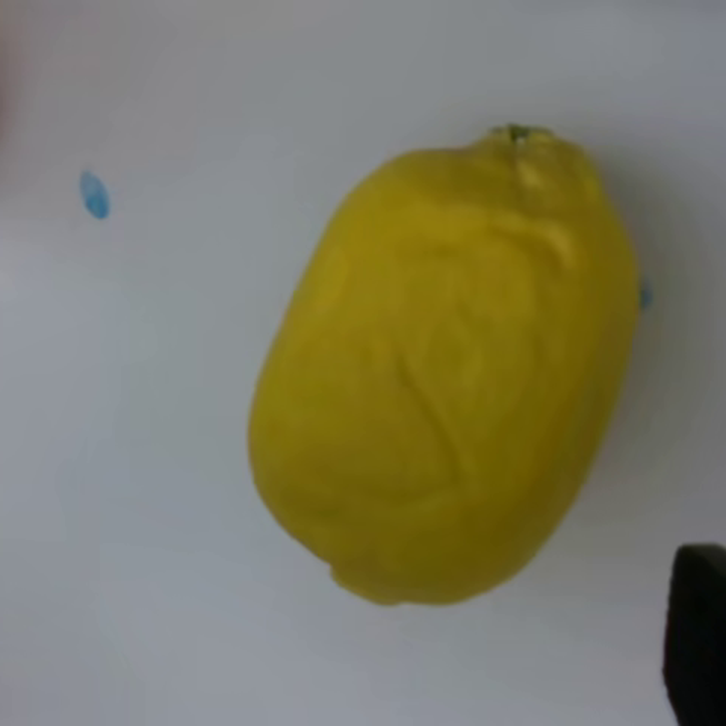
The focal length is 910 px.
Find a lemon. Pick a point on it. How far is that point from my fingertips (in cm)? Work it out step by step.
Where the fingertips would meet: pixel (329, 603), depth ~ 12.0 cm
Lemon: pixel (445, 365), depth ~ 14.6 cm
Ahead = object depth - fingertip depth = 14.6 - 12.0 = 2.6 cm
Right of the fingertips ~ 2.0 cm
Down from the fingertips ~ -3.1 cm
Distance = sqrt(ahead**2 + right**2 + down**2) = sqrt(2.6**2 + 2.0**2 + (-3.1)**2) = 4.5 cm
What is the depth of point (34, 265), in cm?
22.6
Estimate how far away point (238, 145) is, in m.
0.209
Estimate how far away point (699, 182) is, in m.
0.182
